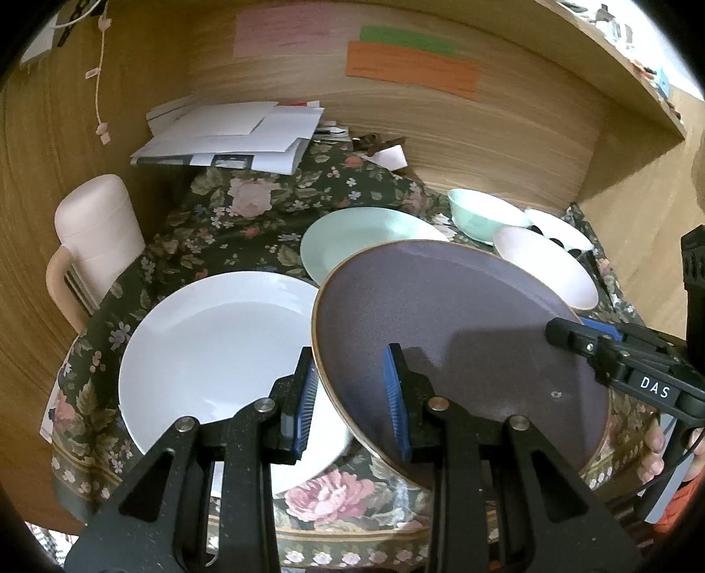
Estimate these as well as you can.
- What is the distance between the camera and the point at (249, 142)? Reply in plain English.
- That's 22.2 cm.
- What is the distance between the camera and the point at (555, 141)? Reply in plain English.
- That's 35.6 cm.
- What is the distance between the camera and the point at (186, 356)? Reply in plain English.
- That's 18.7 cm.
